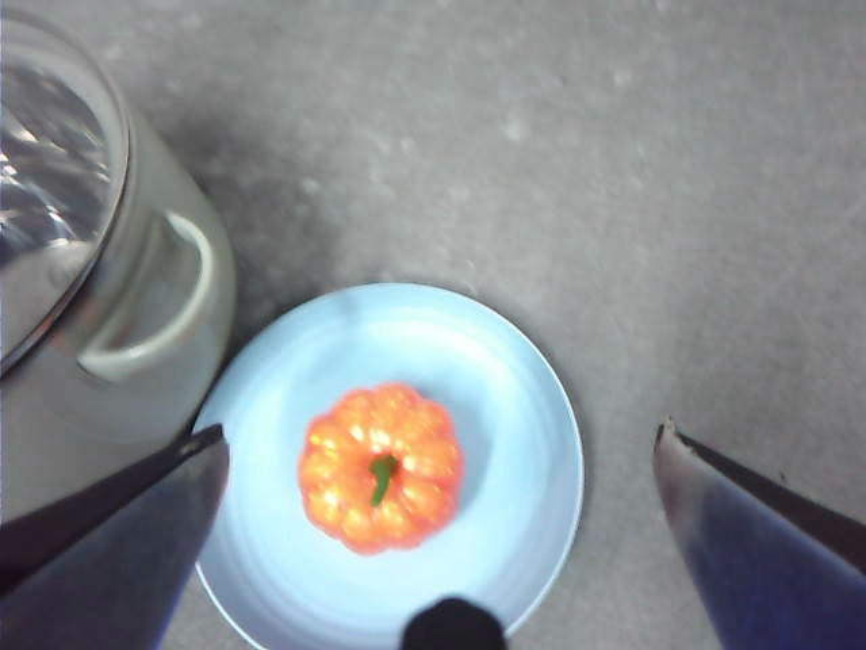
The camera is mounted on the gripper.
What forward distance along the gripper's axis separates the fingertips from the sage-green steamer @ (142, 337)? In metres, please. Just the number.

0.120

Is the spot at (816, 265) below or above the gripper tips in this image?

above

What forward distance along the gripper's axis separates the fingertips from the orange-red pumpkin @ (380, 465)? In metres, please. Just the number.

0.117

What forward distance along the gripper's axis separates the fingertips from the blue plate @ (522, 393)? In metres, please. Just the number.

0.187

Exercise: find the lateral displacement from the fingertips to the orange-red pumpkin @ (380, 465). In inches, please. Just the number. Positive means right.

-1.1

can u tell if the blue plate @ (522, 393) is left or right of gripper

right

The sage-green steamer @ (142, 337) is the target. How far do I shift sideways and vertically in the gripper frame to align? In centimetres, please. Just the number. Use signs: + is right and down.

-12.5, 2.5

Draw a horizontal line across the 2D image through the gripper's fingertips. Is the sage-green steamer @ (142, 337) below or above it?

above

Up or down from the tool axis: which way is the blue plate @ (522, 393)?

down

